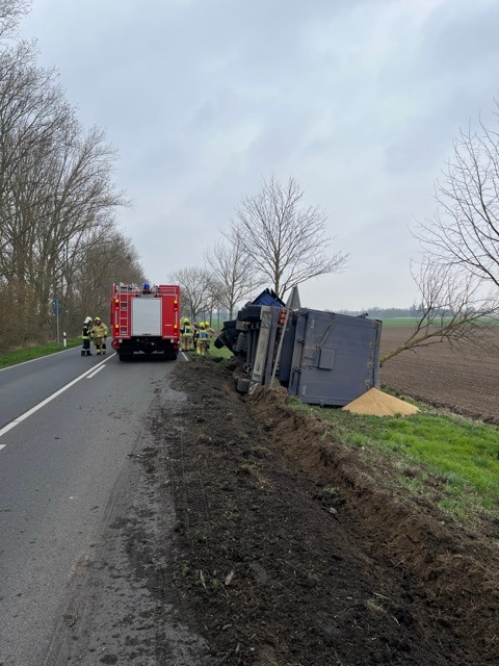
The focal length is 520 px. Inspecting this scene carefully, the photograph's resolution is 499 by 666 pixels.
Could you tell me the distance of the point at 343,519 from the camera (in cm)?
471

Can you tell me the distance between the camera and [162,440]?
281 inches

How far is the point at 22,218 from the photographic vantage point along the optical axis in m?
33.4

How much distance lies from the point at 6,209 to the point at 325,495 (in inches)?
1134

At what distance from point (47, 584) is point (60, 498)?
5.50 ft

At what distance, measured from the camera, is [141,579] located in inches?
135

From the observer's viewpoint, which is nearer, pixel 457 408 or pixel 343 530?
pixel 343 530

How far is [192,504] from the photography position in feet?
15.4

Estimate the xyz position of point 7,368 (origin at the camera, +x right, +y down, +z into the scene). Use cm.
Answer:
(-856, 127, 1850)

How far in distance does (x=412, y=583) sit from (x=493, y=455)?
196 inches

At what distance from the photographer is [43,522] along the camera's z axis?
4.44 meters

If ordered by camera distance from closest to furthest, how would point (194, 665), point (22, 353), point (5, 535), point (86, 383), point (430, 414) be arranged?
1. point (194, 665)
2. point (5, 535)
3. point (430, 414)
4. point (86, 383)
5. point (22, 353)

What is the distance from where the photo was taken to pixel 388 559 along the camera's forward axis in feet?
13.0

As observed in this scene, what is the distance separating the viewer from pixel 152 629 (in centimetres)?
288

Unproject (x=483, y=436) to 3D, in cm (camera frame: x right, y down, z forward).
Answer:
(406, 179, 905)

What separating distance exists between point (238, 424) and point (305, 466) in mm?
1970

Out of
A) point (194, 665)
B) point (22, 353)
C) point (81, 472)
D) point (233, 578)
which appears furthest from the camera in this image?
point (22, 353)

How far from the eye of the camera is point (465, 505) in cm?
520

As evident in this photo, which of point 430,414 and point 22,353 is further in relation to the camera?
point 22,353

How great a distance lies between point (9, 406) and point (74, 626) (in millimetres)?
8025

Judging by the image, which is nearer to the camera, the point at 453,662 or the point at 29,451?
the point at 453,662

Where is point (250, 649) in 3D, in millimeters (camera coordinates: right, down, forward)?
(3, 1605, 2648)

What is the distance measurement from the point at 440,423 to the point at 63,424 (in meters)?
6.65
